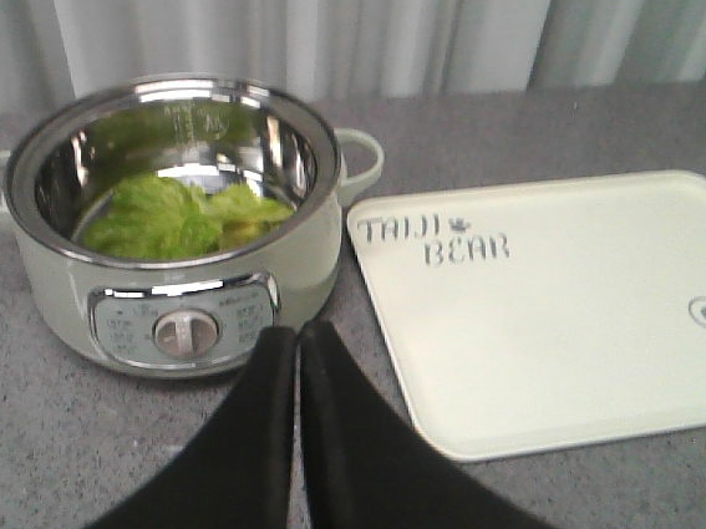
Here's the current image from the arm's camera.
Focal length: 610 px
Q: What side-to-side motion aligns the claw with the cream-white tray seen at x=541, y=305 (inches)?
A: right 8.2in
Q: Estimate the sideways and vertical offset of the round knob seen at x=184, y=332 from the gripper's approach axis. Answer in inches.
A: left 2.4in, down 5.2in
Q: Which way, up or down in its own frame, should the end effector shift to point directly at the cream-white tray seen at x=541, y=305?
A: down
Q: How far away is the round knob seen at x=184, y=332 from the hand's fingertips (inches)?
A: 10.4in
